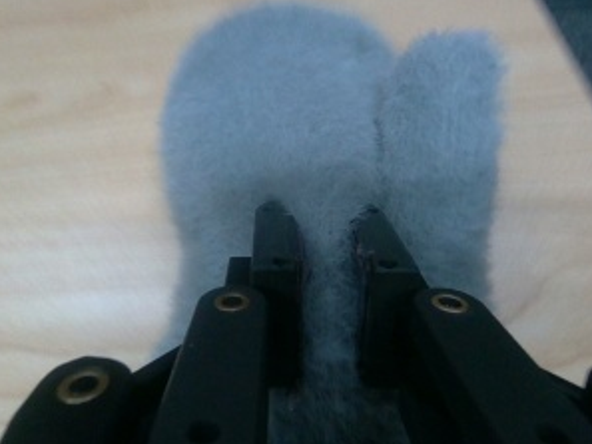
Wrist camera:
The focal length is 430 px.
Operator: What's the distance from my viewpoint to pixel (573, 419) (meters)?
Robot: 0.049 meters
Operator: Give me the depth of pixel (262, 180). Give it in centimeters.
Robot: 12.4 centimeters
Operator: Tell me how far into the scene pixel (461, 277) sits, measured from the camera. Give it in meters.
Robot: 0.106 meters
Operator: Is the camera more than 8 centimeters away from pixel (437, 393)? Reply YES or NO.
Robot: NO
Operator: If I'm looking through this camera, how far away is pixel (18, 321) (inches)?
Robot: 5.9 inches
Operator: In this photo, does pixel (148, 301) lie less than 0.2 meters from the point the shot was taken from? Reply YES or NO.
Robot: YES
